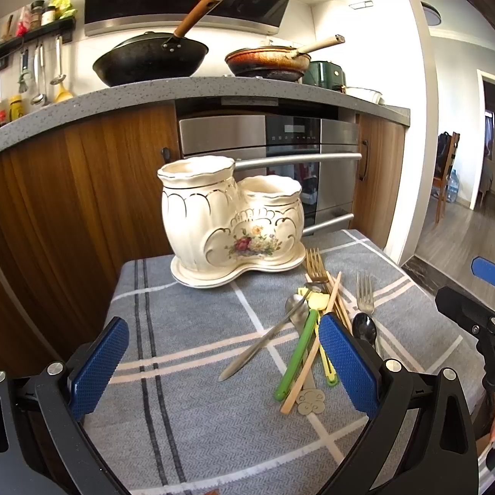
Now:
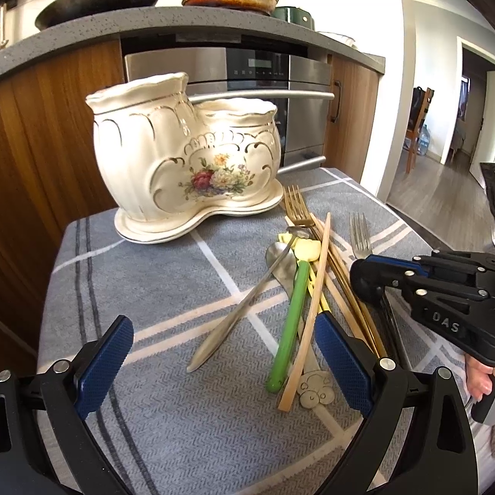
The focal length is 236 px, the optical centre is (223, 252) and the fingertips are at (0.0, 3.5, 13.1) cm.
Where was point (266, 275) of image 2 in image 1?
[284, 319]
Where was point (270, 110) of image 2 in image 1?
[295, 191]
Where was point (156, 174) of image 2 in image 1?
[209, 239]
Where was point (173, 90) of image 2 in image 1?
[225, 177]
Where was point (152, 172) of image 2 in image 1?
[207, 237]
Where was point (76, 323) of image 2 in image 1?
[134, 340]
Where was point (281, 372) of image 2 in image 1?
[286, 386]
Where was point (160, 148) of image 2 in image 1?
[214, 221]
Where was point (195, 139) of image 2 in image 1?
[238, 214]
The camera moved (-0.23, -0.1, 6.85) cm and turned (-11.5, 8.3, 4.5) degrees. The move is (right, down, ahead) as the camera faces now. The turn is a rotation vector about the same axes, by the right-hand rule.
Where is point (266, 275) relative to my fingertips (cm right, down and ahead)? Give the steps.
Match in image 1: (284, 319)
Lens distortion: too large to triangulate
Depth ~ 18.8 cm
Right of the camera = (x - centre x) * depth / focal length = (266 - 223) * 18.8 / 236 = 3.4 cm
Down from the camera = (y - centre y) * depth / focal length = (275 - 252) * 18.8 / 236 = 1.8 cm
From the fingertips = (right, down, depth) - fingertips = (3.4, 1.8, 18.8) - (0.0, 3.5, 13.1) = (3.4, -1.7, 5.7) cm
Between the fingers? no
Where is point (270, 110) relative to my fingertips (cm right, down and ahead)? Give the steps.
Match in image 1: (295, 191)
Lens distortion: too large to triangulate
Depth ~ 17.3 cm
Right of the camera ~ 4.0 cm
Down from the camera ~ -12.2 cm
From the fingertips = (right, down, depth) - fingertips = (4.0, -12.2, 17.3) - (0.0, 3.5, 13.1) = (4.0, -15.7, 4.2) cm
Between the fingers? no
